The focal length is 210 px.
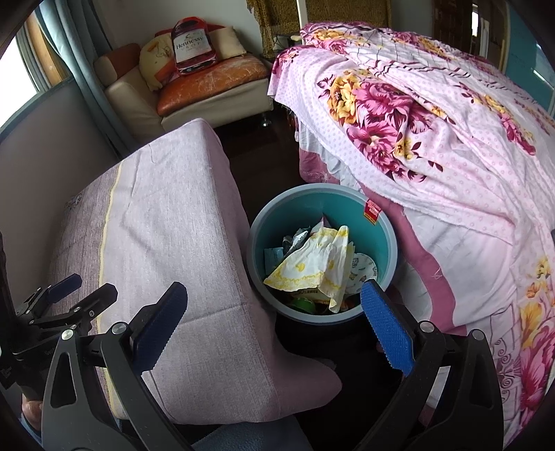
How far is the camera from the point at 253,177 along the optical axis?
1099mm

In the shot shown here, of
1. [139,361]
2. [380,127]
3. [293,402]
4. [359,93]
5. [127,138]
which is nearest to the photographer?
[139,361]

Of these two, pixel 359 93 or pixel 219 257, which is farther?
pixel 359 93

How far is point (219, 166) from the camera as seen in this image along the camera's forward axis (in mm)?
435

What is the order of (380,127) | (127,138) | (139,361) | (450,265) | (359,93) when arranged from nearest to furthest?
(139,361) < (450,265) < (380,127) < (359,93) < (127,138)

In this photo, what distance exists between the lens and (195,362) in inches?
7.76

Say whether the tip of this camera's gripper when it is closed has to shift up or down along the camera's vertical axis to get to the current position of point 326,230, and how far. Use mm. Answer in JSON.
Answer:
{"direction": "up", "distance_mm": 26}

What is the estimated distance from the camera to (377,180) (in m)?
0.314

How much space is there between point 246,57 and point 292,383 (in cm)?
152.5

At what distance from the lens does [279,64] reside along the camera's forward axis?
592 mm

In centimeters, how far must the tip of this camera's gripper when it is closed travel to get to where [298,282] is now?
15.9

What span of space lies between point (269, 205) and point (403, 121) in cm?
26.2

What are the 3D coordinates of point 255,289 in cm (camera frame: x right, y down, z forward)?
(-2.6, 9.0, 28.5)

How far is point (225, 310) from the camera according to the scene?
0.745 feet

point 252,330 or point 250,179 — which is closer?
point 252,330

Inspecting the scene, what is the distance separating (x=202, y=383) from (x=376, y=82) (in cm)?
56.6

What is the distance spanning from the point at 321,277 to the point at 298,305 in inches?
3.12

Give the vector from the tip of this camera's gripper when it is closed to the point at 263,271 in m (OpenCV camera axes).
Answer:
(-0.019, 0.041, 0.216)

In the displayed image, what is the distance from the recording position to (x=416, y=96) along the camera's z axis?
0.262 meters

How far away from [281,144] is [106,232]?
105.1 cm

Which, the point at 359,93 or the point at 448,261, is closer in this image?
the point at 448,261

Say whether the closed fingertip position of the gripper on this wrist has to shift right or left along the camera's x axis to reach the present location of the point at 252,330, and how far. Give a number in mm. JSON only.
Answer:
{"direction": "left", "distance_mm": 25}

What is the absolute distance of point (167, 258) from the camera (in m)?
0.278

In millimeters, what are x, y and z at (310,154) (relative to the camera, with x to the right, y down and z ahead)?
(110, -213, 620)

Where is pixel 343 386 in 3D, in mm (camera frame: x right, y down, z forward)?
(125, 292, 285)

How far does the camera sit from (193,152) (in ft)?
1.332

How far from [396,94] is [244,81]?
90.6cm
